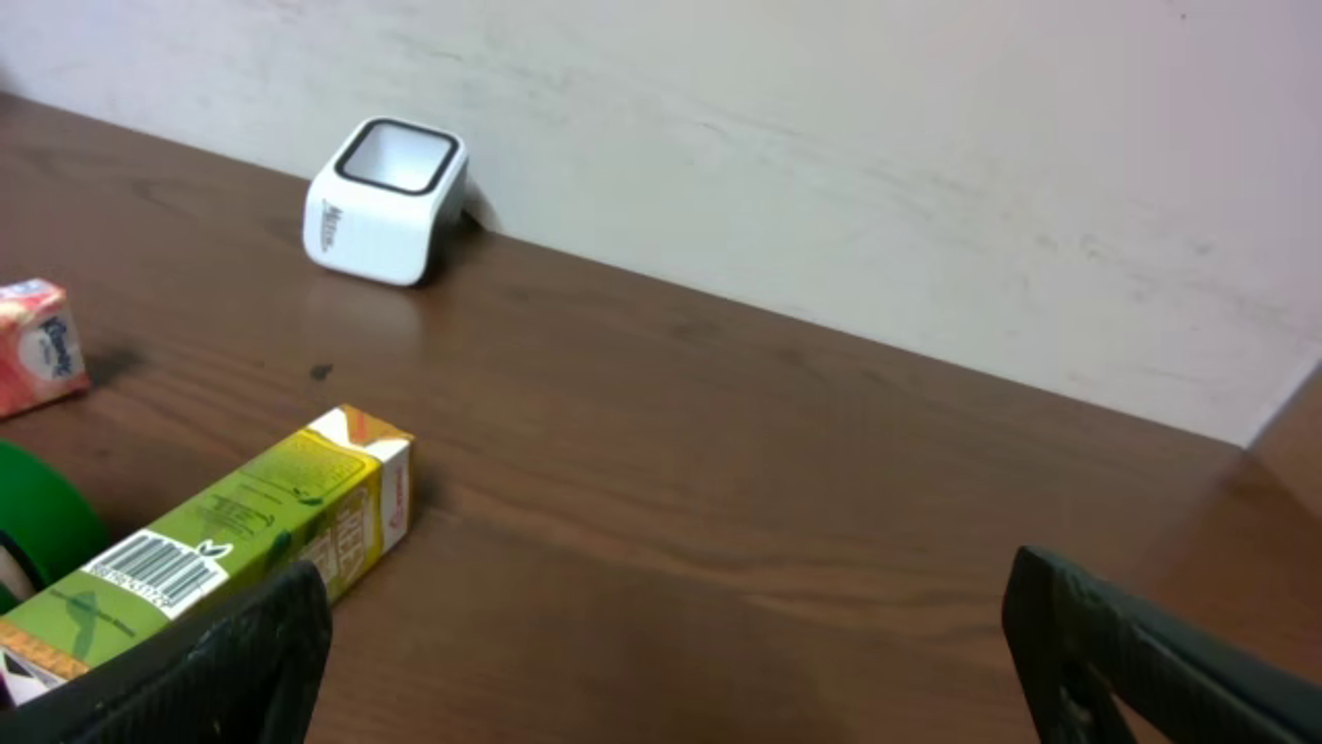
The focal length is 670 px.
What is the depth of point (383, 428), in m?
0.276
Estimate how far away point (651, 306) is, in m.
0.567
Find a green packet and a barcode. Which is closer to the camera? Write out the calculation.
Green packet: pixel (315, 505), depth ≈ 23.1 cm
Barcode: pixel (153, 567), depth ≈ 19.6 cm
Comparison: 19.6 < 23.1
Closer: barcode
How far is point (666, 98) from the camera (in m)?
0.550
